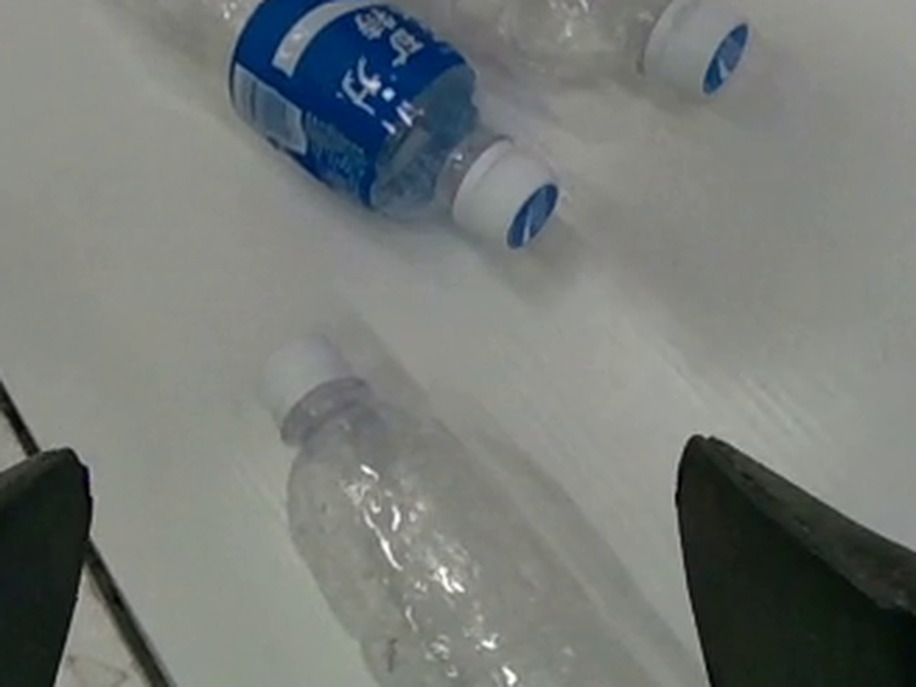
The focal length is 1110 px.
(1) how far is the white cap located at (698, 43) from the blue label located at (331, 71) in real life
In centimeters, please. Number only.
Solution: 11.4
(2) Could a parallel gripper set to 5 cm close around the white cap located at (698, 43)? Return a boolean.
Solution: True
